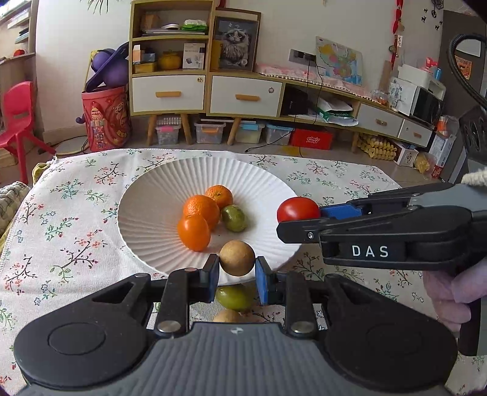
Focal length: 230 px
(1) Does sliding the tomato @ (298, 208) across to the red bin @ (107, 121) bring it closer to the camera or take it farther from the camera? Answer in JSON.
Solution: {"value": "farther"}
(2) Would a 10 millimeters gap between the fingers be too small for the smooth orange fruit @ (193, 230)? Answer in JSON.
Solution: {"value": true}
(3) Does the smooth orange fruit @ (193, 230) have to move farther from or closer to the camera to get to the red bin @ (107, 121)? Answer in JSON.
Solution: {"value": "farther"}
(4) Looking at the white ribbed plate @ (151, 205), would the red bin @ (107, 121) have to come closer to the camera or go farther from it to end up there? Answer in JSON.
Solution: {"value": "closer"}
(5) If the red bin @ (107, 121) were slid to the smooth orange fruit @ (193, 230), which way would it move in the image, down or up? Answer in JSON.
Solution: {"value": "down"}
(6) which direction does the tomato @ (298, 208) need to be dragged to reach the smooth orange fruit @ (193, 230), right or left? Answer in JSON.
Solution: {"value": "left"}
